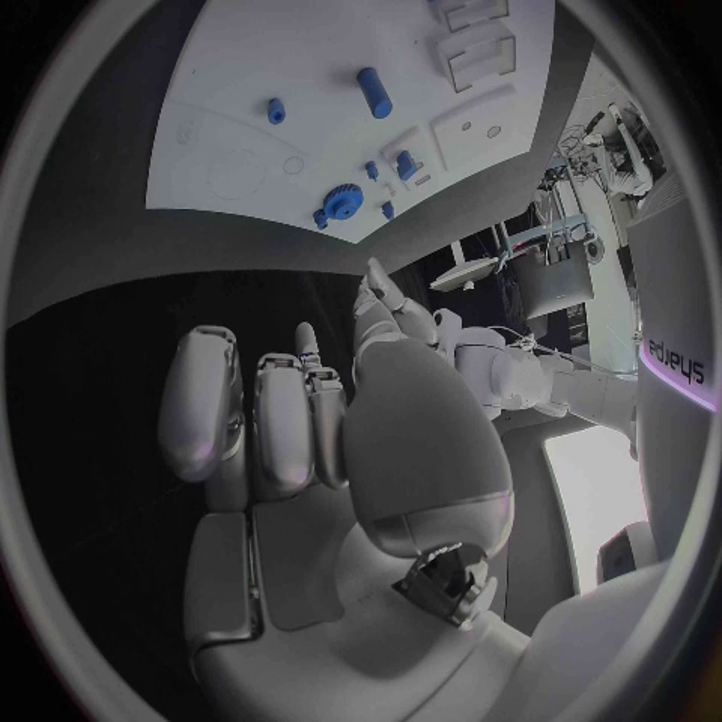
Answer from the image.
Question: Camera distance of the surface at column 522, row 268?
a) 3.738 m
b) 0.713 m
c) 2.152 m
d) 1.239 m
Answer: d

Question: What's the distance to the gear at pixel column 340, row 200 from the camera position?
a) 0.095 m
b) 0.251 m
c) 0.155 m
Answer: b

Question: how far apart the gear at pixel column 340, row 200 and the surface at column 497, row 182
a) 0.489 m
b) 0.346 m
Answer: b

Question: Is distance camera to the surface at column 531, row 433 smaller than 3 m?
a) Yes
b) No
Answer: a

